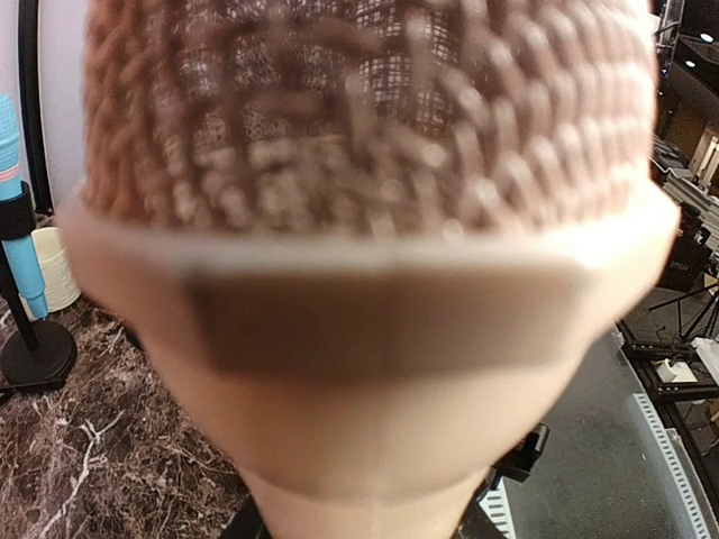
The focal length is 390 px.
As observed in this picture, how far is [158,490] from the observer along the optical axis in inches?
11.91

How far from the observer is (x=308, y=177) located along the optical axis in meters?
0.041

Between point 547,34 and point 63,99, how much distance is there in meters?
0.830

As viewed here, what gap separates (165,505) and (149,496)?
0.061ft

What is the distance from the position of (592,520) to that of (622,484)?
9.2 centimetres

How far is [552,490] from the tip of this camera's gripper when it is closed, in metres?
0.432

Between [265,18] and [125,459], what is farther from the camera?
[125,459]

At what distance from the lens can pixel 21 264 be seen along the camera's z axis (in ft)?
0.906

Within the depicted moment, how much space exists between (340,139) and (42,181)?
0.889m

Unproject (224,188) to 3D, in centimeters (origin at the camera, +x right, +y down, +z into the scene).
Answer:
(-1.4, -0.9, 4.2)

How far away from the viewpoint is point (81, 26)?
0.474 metres

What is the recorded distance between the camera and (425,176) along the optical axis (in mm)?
41

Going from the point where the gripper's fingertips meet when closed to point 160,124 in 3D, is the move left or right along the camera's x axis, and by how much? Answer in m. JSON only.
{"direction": "left", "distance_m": 0.025}

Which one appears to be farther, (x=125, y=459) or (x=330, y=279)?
(x=125, y=459)

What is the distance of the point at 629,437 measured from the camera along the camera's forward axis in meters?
0.456

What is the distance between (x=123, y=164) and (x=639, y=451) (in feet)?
2.247

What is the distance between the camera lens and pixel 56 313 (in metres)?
0.431

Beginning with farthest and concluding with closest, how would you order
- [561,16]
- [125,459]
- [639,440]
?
[639,440] > [125,459] > [561,16]

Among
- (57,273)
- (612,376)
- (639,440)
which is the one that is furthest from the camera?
(612,376)

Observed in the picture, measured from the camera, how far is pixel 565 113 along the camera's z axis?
0.039 m

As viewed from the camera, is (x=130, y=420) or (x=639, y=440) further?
(x=639, y=440)

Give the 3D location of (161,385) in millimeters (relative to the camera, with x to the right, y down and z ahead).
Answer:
(-220, 134, 400)

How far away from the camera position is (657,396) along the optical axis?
52.3 centimetres

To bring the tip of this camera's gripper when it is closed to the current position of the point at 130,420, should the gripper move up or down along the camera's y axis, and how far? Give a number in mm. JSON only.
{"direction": "down", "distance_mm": 109}

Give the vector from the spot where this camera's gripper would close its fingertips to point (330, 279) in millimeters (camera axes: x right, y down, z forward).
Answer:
(-4, -53, -51)

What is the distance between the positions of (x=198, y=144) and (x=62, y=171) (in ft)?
2.805

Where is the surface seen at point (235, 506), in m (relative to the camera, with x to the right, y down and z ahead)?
(-0.025, 0.052, 0.071)
